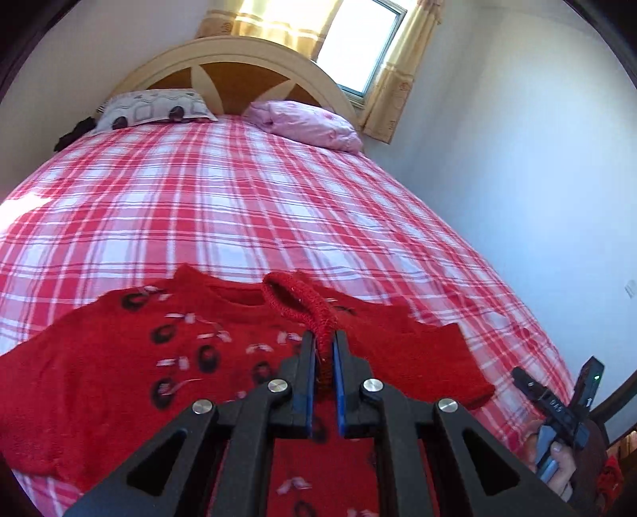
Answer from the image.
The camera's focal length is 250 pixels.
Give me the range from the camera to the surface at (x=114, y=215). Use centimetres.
I'd estimate 28.3 centimetres.
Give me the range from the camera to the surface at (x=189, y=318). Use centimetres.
I'd estimate 21.7 centimetres.
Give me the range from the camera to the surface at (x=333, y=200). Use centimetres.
I'd estimate 60.3 centimetres.
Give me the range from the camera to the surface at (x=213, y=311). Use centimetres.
I'd estimate 23.4 centimetres.
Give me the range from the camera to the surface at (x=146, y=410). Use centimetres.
I'd estimate 13.7 centimetres.
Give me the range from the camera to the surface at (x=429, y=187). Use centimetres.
I'd estimate 188.1 centimetres.
